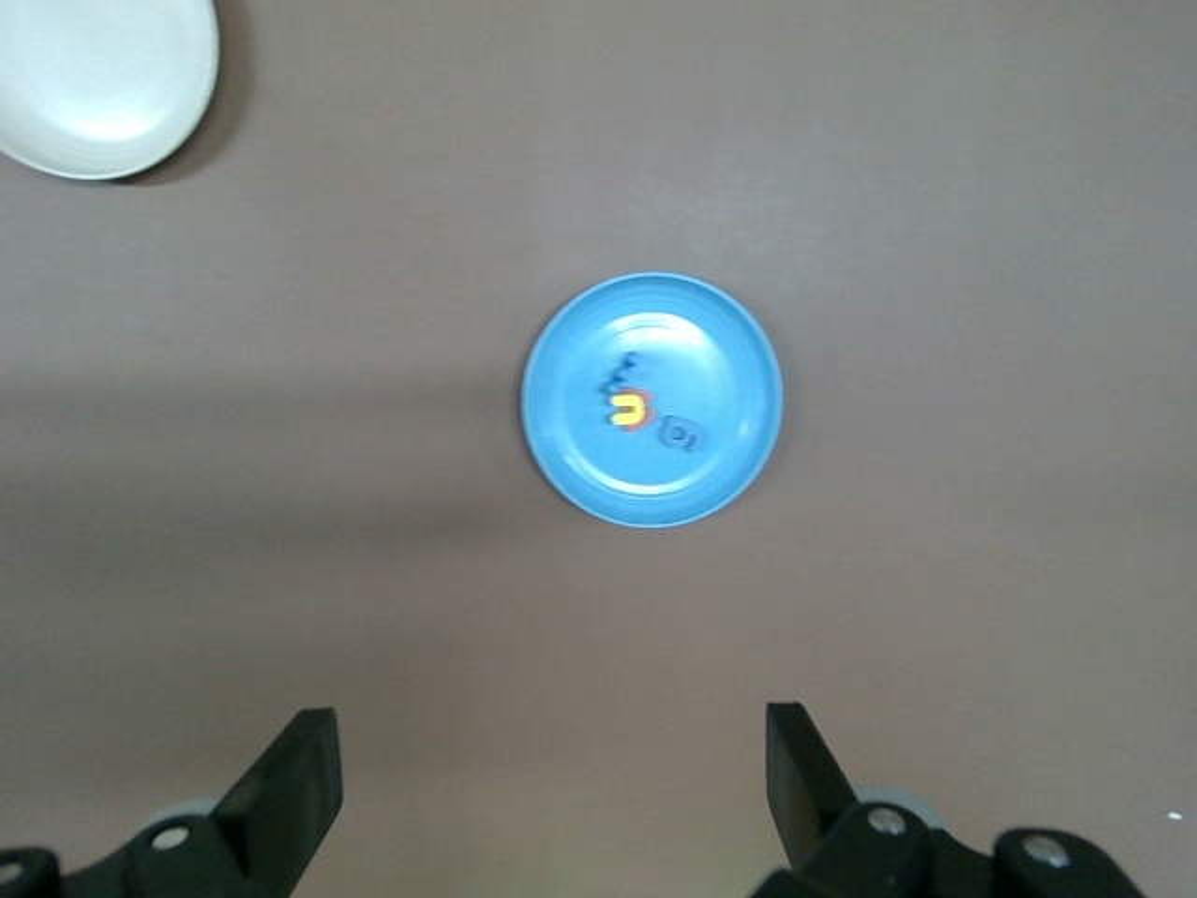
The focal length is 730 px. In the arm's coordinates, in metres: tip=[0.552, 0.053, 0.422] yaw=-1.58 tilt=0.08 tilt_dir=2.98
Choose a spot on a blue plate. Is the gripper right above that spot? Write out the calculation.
Blue plate: pixel (649, 401)
Where the gripper would land: (590, 424)
Offset right in the image ~ 0.047 m
Offset up in the image ~ 0.018 m
Image right, in the arm's axes = (cos(yaw), sin(yaw)) = (cos(-1.58), sin(-1.58)) = (-0.009, -1.000)
Image up, in the arm's axes = (-sin(yaw), cos(yaw)) = (1.000, -0.009)
Move = offset right * image right + offset up * image up = 0.047 * (-0.009, -1.000) + 0.018 * (1.000, -0.009) = (0.018, -0.047) m
Target = tip + move = (0.552, 0.053) + (0.018, -0.047) = (0.570, 0.006) m
Length of the move = sqrt(0.018**2 + (-0.047)**2) = 0.050 m
Lined up (within 0.02 m)? 0.050 >= 0.02, so no
